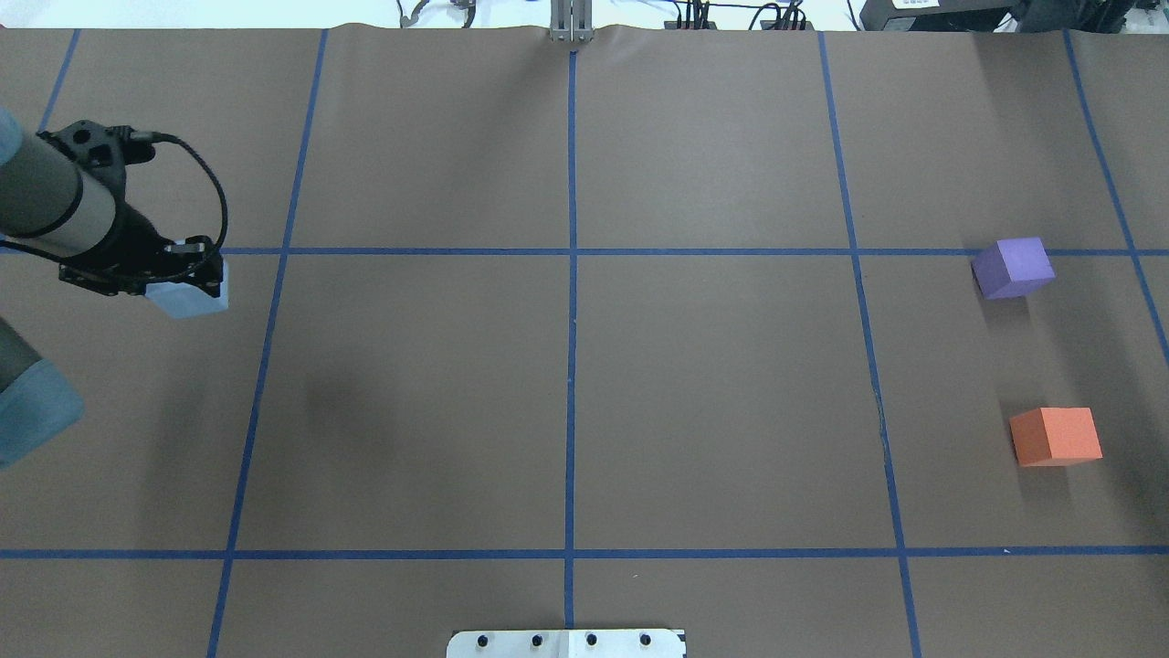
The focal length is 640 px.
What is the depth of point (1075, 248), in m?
0.911
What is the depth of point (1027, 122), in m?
0.984
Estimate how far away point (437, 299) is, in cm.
87.4
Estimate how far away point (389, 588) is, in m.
0.742
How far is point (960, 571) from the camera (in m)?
0.760
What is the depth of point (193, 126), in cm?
97.1
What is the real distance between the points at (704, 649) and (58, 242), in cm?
73.0
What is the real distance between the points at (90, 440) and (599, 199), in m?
0.728
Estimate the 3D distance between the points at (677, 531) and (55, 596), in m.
0.721
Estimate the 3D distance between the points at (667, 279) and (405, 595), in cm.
51.7
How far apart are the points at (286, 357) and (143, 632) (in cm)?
34.2
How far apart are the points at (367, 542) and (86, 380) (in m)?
0.432
